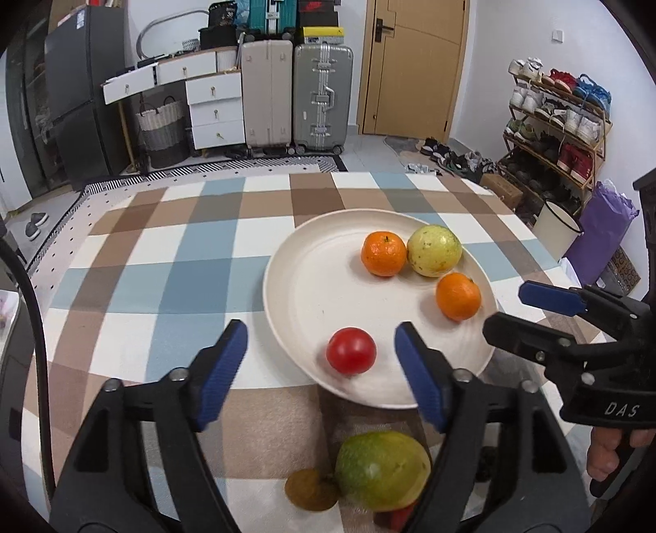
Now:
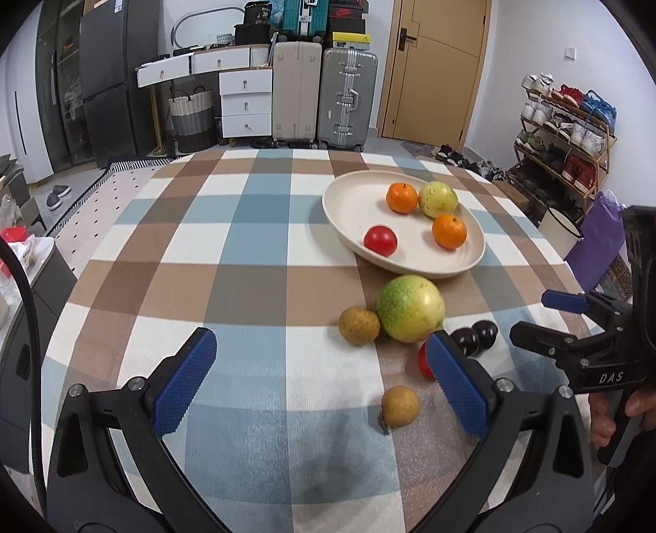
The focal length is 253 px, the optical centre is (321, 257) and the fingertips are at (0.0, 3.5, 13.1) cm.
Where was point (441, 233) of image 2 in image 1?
[448, 302]
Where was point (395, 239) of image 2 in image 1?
[372, 345]
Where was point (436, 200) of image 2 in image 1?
[433, 259]
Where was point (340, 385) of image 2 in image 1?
out of view
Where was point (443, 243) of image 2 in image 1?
[450, 314]
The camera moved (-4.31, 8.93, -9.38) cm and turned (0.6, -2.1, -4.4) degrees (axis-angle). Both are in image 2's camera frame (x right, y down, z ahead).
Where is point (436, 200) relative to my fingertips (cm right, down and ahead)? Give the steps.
Match in image 1: (433, 259)
Lens distortion: too large to triangulate
Depth ≈ 31.6 cm
Right of the camera ≈ 16.0 cm
Down from the camera ≈ -7.8 cm
From the fingertips = (right, down, depth) − fingertips = (16.0, -7.8, 31.6) − (0.0, 3.5, 13.1) = (16.0, -11.3, 18.5) cm
Would the fingertips close on that exact spot? no
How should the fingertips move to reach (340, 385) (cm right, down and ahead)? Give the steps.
Match in image 1: out of view, so can't triangulate
Depth ≈ 17.5 cm
Right of the camera ≈ 1.5 cm
Down from the camera ≈ 9.8 cm
From the fingertips = (right, down, depth) − fingertips = (1.5, 9.8, 17.5) − (0.0, 3.5, 13.1) = (1.5, 6.3, 4.4) cm
Would the fingertips close on that exact spot? no
